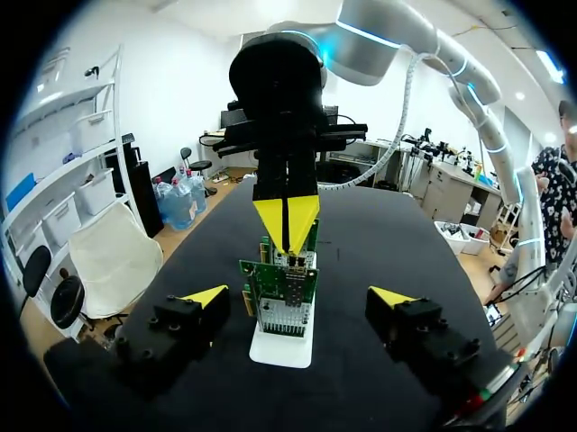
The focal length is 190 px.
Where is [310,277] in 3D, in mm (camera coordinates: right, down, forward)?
(11, 47, 150)

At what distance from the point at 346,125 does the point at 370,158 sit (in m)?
2.807

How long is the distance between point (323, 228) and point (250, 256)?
0.628ft

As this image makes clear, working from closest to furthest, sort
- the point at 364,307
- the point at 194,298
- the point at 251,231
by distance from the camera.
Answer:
the point at 194,298
the point at 364,307
the point at 251,231

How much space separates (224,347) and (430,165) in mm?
2316

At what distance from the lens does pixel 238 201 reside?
0.560 metres

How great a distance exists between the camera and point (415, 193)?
2.155 m

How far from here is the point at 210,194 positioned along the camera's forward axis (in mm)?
2330

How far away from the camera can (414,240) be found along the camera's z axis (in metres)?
0.429

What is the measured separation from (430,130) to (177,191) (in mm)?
2820

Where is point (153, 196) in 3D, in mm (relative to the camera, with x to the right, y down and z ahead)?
(-1388, -227, 1442)

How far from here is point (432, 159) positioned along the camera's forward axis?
5.374 feet

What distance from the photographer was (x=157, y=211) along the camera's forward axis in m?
1.527

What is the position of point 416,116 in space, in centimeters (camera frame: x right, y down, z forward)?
(190.0, -164.7, 223.6)

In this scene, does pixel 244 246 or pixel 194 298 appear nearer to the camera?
pixel 194 298

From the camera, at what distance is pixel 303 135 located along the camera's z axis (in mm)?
148

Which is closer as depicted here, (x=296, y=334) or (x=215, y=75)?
(x=296, y=334)

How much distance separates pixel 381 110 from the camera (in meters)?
2.370

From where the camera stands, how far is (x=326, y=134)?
0.151 metres

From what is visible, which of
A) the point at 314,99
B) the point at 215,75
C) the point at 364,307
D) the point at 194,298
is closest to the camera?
the point at 194,298

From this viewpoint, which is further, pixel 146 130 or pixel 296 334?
pixel 146 130

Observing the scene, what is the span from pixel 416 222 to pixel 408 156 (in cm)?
226.9

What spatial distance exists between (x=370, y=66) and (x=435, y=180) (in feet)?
6.609
